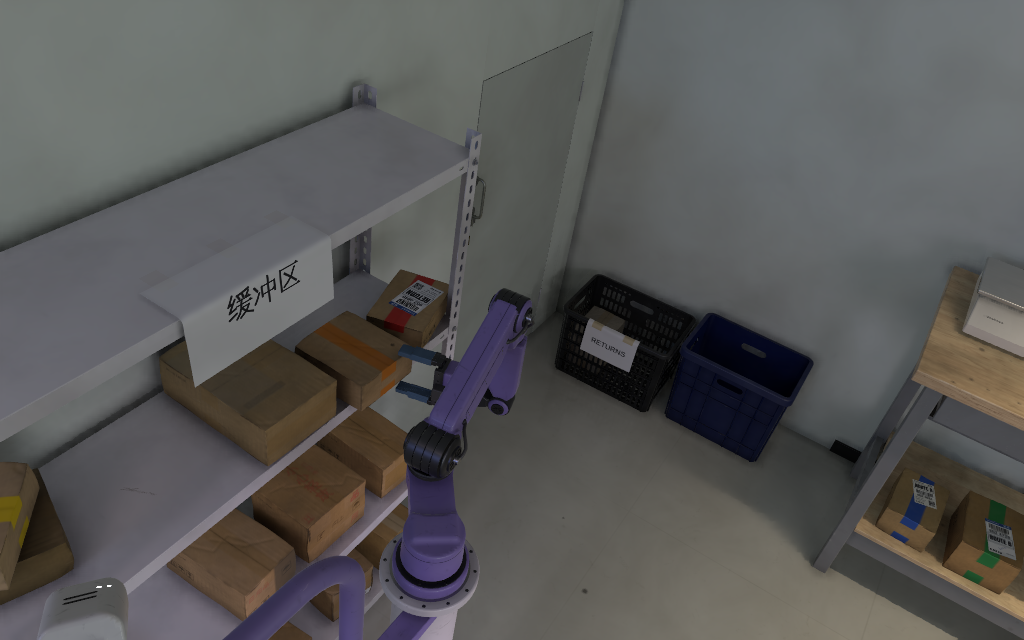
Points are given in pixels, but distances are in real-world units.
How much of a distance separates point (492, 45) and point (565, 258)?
1345mm

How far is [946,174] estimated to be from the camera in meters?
2.43

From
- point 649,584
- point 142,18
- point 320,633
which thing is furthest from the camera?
point 649,584

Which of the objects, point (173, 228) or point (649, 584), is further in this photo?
point (649, 584)

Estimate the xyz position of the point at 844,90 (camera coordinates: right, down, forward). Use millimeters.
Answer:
(1023, -706, 2476)

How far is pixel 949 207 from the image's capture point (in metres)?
2.47

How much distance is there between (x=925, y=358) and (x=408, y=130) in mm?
1471

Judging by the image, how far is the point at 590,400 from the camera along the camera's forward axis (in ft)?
10.29

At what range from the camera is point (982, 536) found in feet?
7.78

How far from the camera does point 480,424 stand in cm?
295.5

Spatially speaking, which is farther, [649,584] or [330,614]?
[649,584]

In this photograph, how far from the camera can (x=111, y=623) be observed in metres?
0.66

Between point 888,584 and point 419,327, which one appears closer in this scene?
point 419,327

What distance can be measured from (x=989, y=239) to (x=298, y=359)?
2090 mm

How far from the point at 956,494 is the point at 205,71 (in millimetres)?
2588

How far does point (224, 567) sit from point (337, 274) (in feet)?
2.36

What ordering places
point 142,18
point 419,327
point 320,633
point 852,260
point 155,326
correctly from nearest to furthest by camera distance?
point 155,326 < point 142,18 < point 419,327 < point 320,633 < point 852,260

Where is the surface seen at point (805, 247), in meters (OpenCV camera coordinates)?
(1.015, -0.251, 2.783)

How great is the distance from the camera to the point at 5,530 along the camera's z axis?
1.16 m

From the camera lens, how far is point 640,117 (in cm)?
289.2

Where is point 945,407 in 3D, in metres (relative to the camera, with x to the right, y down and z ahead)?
(1.158, 0.234, 2.149)

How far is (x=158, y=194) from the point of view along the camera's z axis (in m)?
1.36

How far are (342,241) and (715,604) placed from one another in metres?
1.78
